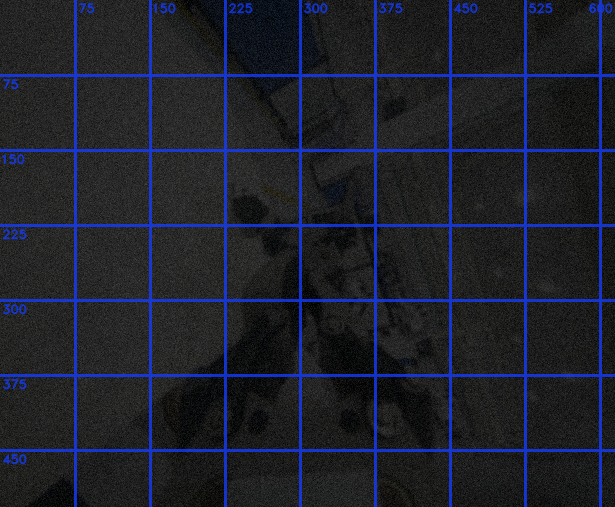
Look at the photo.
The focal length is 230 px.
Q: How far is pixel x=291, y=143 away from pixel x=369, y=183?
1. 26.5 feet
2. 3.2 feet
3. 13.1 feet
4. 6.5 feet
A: 4
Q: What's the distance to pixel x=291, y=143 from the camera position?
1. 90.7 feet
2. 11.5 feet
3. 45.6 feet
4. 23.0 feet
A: 2
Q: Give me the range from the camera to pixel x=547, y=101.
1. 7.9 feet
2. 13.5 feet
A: 1
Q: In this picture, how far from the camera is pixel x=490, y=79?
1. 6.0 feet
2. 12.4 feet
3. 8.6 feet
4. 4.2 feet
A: 3
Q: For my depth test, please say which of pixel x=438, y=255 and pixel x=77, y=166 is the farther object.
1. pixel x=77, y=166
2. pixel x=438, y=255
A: 2
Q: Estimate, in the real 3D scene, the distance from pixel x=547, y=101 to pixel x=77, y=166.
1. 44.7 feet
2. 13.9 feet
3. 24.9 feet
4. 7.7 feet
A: 2
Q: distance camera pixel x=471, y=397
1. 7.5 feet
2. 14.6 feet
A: 2
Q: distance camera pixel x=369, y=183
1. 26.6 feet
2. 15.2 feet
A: 2
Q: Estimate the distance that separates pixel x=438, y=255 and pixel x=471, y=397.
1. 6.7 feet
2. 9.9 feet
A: 2
